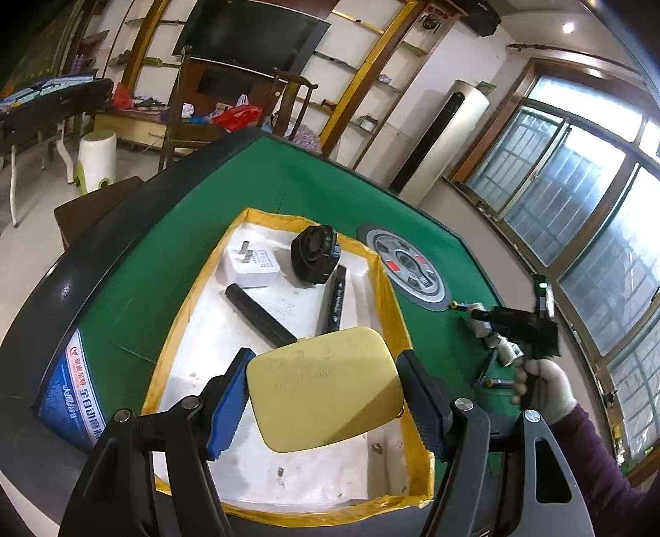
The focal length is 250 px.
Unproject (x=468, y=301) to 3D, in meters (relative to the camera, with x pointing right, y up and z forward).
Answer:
(0.324, -0.036, 0.509)

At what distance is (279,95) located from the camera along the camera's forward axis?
1.70m

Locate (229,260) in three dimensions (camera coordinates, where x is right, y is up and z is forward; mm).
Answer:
(-89, 23, 224)

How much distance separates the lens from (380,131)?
198.8 centimetres

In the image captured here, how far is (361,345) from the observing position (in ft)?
0.34

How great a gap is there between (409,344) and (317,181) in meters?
0.45

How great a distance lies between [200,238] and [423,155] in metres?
2.03

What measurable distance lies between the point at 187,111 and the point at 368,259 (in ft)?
7.62

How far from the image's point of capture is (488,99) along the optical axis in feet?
4.67

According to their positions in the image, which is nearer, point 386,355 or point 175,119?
point 386,355

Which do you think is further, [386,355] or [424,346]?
[424,346]

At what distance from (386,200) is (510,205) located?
136.3 cm

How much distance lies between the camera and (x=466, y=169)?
1.82 meters

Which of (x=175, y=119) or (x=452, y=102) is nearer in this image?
(x=175, y=119)

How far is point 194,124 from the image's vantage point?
3.938 ft

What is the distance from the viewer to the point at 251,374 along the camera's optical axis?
9.5cm

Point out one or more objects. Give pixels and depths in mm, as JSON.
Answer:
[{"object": "yellow-rimmed tray", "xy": [390, 299], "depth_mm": 277}, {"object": "green table", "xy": [322, 182], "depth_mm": 558}, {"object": "flat yellow case", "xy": [326, 388], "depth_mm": 94}, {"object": "white plug adapter", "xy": [252, 264], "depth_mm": 231}, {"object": "black rounded block", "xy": [316, 254], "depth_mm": 260}]

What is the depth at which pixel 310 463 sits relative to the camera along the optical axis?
5.86 inches
